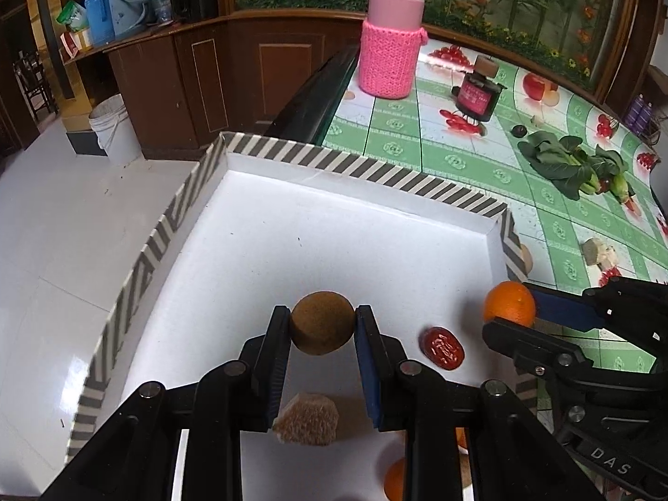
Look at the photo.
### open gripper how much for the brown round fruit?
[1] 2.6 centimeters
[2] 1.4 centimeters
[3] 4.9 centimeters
1

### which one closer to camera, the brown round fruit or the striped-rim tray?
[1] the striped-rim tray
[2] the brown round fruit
2

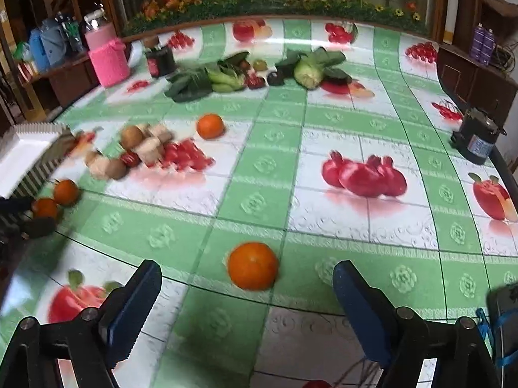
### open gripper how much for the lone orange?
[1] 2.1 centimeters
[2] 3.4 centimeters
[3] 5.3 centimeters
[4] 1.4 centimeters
2

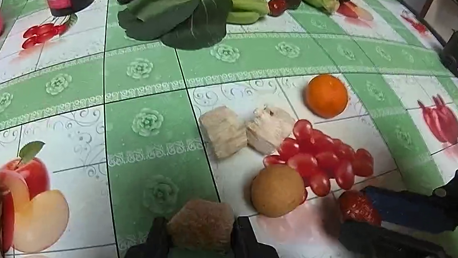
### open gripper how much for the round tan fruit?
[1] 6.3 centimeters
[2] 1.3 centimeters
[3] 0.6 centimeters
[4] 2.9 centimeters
4

